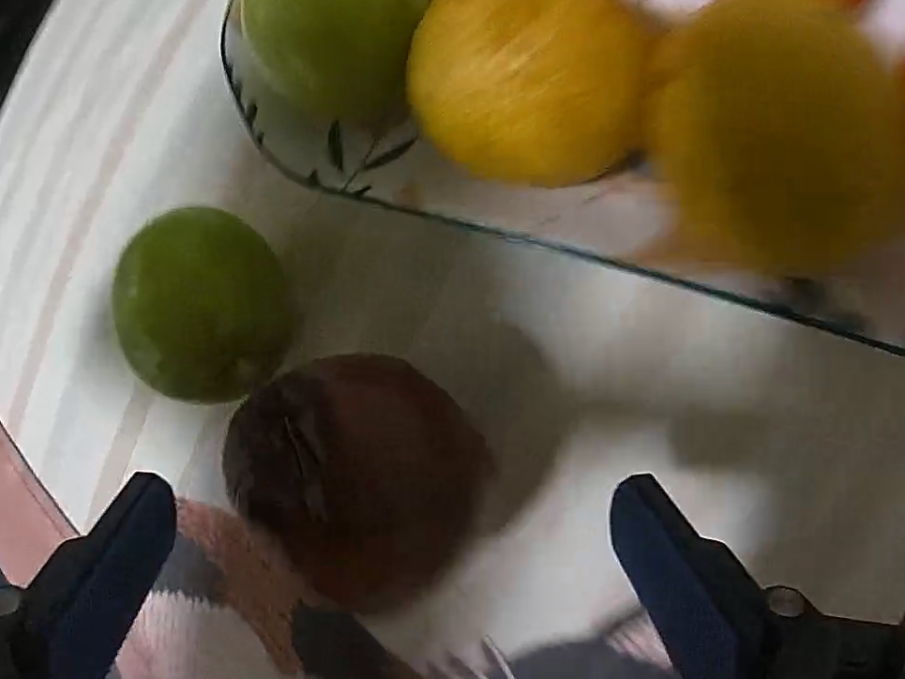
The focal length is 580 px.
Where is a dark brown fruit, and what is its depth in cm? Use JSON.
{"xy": [355, 459], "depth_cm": 10.8}
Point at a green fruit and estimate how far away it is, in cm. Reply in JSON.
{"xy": [204, 314], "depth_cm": 14.0}
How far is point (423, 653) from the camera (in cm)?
15.5
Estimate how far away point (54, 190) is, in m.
0.24
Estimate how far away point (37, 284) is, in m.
0.24
